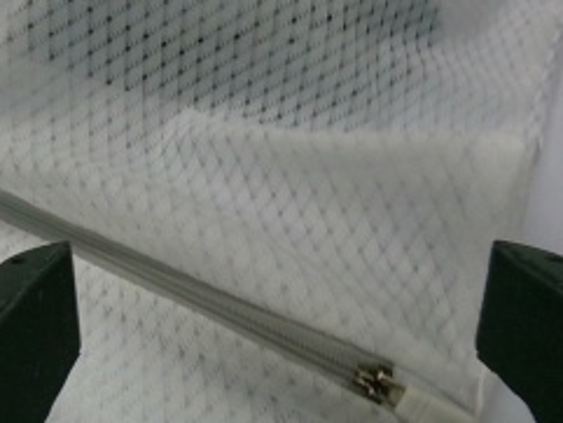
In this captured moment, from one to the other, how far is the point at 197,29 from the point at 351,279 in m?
0.10

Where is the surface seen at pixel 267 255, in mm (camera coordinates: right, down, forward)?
(-4, 13, 147)

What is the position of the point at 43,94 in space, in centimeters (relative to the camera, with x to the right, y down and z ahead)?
(-7.9, -3.9, 16.3)

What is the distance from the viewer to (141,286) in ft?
0.51

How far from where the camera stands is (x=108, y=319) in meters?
0.15

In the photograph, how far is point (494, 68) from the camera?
222 millimetres

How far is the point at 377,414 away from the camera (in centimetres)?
11.9

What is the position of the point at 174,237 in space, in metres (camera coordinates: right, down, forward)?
(-0.033, 0.008, 0.154)

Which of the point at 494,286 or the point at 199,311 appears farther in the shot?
the point at 199,311

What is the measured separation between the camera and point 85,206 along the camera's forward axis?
16.2cm

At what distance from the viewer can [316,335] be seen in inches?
5.24

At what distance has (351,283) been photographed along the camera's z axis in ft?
0.45

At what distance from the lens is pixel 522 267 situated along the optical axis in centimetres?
8.8

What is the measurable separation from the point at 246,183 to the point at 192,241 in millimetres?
26

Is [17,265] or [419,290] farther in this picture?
[419,290]

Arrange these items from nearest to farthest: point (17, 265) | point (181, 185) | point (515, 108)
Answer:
point (17, 265) < point (181, 185) < point (515, 108)

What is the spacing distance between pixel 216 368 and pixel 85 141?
0.09 m

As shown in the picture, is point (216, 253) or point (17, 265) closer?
point (17, 265)

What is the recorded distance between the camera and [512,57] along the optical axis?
0.23 m

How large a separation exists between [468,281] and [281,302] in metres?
0.05

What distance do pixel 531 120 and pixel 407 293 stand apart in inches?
4.36

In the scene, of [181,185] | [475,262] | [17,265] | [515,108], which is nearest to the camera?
[17,265]

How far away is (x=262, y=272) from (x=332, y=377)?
0.04 m
